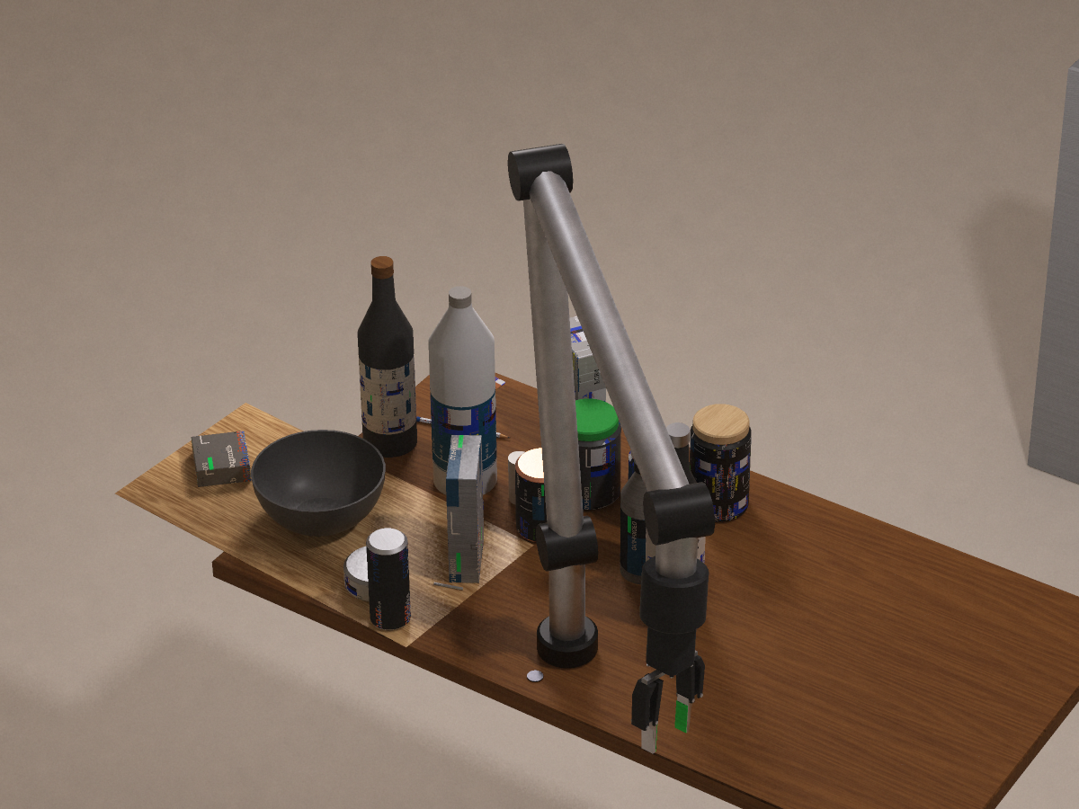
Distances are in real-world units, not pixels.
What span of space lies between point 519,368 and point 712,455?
1.867 meters

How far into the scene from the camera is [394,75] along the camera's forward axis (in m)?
6.983

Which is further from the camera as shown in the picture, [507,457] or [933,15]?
[933,15]

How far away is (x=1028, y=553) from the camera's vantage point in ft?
18.522

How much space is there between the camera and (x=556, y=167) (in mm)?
3792

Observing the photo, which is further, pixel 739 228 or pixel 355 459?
pixel 739 228

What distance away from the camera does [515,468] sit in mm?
4256

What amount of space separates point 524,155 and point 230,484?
84.0cm

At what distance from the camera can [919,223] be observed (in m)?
6.495

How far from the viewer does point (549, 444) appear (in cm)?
394.1

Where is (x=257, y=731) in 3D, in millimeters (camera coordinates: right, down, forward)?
(-465, 539, 5291)

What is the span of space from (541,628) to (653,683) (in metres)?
0.520

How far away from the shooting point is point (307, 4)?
7.234 meters

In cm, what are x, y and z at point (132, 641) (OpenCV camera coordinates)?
(-69.4, 40.4, 547.6)

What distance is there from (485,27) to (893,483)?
1825 millimetres

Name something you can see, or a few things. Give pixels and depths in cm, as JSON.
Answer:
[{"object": "box", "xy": [220, 458], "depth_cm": 440.6}, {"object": "jar", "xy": [722, 457], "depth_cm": 426.0}]

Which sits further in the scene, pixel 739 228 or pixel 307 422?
pixel 739 228

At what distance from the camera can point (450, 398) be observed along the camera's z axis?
4.280 meters
